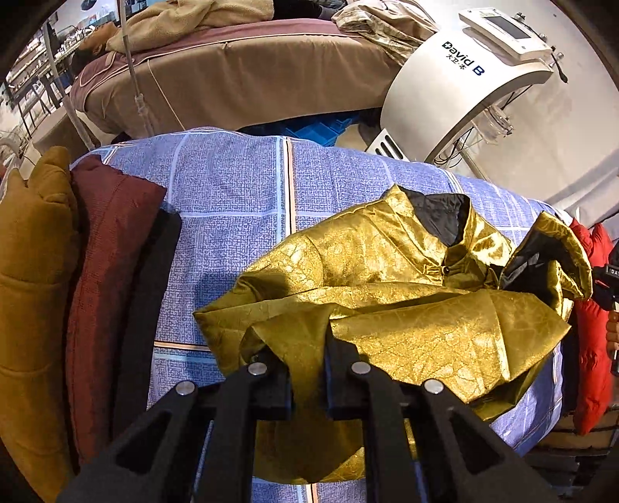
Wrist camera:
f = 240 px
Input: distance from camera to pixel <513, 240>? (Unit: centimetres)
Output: Approximately 34.6 cm.
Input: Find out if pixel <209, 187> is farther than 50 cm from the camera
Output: No.
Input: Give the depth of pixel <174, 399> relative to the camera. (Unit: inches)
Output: Approximately 2.3 in.
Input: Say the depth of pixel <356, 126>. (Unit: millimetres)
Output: Approximately 1254 mm.
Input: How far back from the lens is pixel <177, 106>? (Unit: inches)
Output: Approximately 23.8 in.
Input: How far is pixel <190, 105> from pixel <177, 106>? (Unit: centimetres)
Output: Approximately 4.8 cm.
